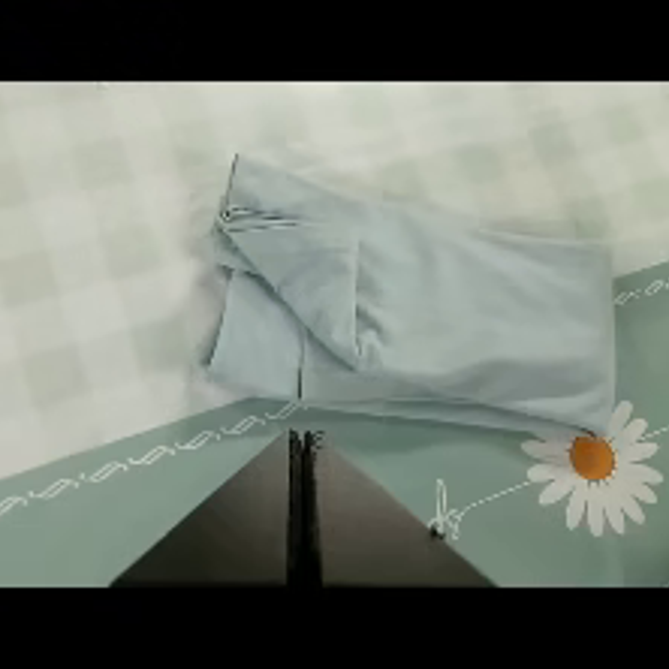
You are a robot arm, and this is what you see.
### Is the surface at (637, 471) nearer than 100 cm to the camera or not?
Yes

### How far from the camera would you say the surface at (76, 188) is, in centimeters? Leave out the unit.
55.6

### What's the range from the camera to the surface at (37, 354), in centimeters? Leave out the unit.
51.3

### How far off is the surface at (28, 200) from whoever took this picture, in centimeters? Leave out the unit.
54.5

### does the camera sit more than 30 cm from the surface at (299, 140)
Yes

